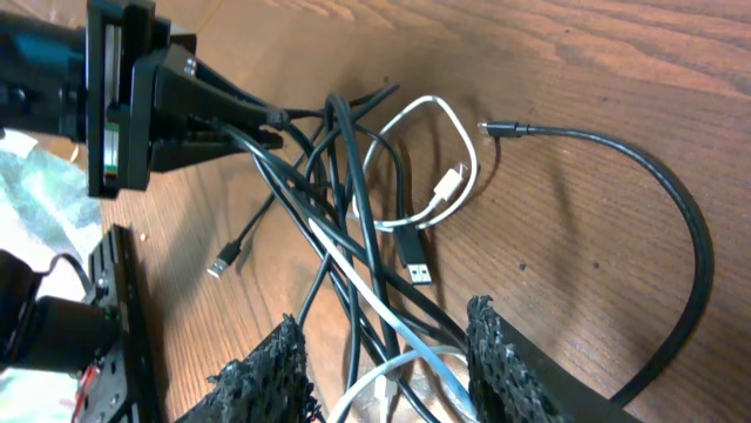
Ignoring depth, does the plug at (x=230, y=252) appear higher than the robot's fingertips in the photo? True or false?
true
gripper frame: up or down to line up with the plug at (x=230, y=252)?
down
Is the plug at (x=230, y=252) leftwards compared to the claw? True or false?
true
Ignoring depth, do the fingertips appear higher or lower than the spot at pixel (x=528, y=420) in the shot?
higher
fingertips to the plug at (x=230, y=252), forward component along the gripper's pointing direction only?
21.3 cm
